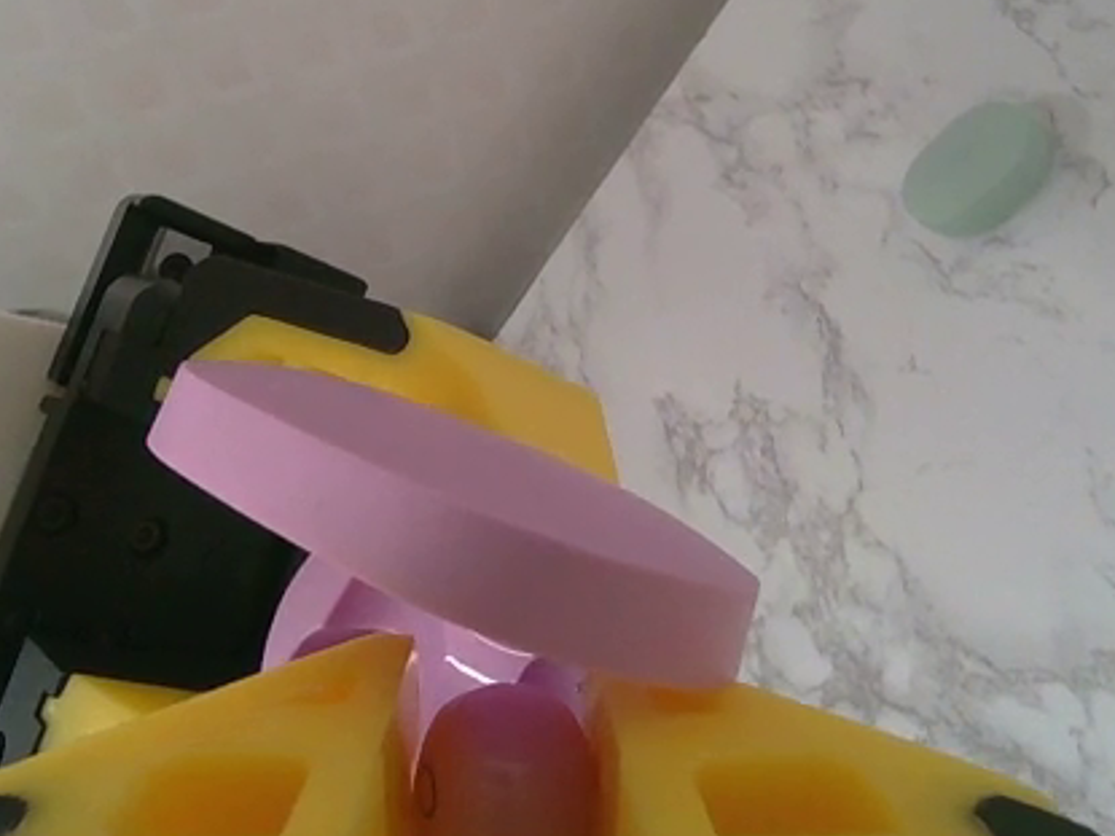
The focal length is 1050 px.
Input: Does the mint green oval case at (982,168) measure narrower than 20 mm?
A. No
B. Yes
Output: A
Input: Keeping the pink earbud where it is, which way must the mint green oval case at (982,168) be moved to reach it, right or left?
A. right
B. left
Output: B
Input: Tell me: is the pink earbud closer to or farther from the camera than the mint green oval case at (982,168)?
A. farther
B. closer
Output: B
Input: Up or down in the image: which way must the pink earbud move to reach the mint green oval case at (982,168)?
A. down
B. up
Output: B
